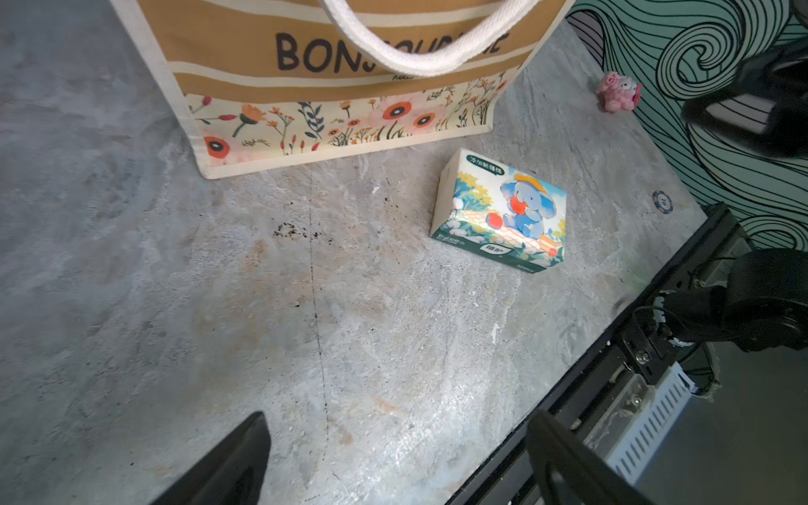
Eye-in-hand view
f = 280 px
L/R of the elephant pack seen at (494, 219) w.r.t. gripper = Right
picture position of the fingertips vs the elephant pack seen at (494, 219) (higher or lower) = Lower
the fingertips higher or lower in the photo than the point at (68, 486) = Higher
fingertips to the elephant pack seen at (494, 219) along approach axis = 8.6 inches
